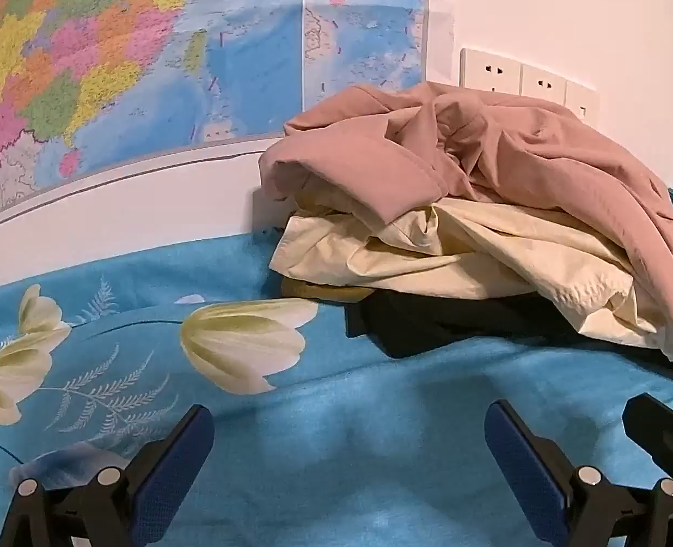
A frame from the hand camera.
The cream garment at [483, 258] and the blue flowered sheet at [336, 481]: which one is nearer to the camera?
the blue flowered sheet
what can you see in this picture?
a pile of clothes on a blue floral sheet, a colorful map, wall outlets and the gripper's dark fingers.
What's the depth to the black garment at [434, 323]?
That's 267 mm.
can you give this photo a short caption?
laundry heap on a bed-like surface
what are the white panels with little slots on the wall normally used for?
plugging in electrical devices
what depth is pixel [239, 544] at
Roughly 145 mm from the viewpoint.
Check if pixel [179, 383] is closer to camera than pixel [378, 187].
no
